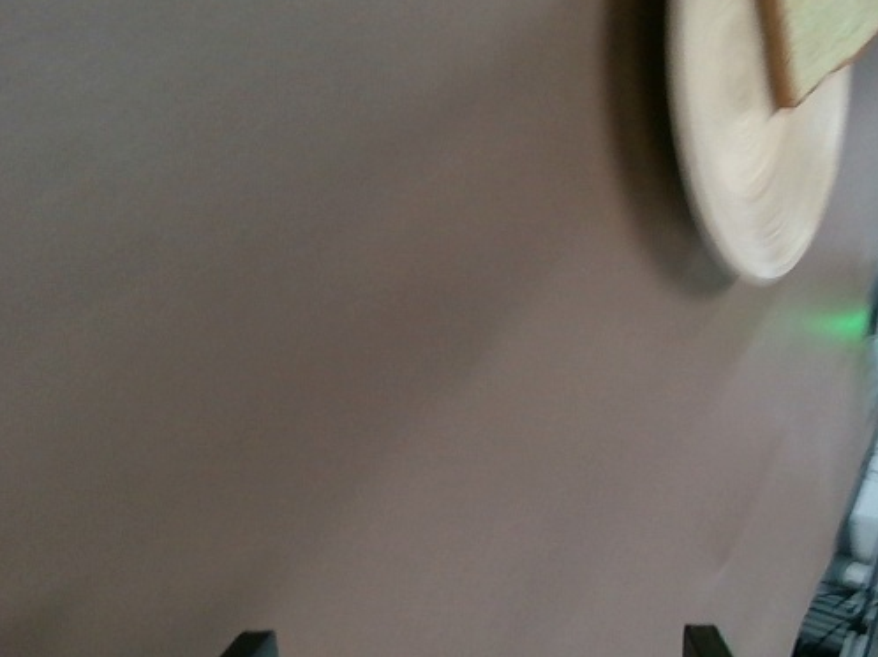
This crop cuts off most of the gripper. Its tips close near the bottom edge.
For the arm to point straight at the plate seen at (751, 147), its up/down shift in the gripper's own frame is 205 mm up.
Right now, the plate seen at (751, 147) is 446 mm from the gripper tips.
